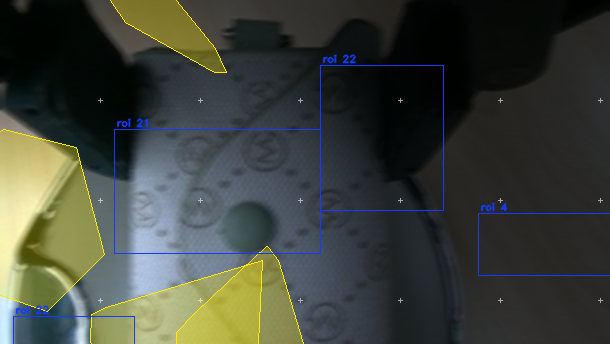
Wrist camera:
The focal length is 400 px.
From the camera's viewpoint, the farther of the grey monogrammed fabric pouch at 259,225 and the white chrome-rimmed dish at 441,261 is the white chrome-rimmed dish.
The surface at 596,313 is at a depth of 15 cm.
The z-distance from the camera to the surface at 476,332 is 16 cm.
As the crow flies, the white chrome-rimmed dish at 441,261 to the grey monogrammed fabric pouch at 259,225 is 6 cm.
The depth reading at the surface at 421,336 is 11 cm.
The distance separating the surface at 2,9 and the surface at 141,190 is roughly 4 cm.
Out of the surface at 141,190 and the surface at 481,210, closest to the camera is the surface at 141,190.
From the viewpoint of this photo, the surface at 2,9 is 6 cm away.
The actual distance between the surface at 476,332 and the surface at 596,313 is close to 4 cm.
